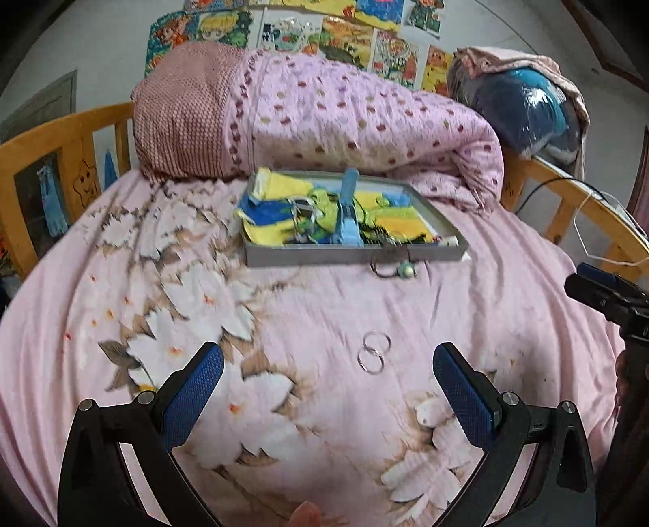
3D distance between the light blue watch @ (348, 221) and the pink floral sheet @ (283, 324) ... 15.6 centimeters
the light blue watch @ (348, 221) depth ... 31.4 centimeters
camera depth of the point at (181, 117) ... 36.4 centimeters
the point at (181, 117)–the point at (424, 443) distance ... 61.8 centimeters
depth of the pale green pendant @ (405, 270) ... 31.8 centimeters
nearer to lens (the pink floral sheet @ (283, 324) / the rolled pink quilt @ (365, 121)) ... The pink floral sheet
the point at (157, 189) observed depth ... 40.8 centimeters
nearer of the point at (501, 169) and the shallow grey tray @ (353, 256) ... The shallow grey tray @ (353, 256)
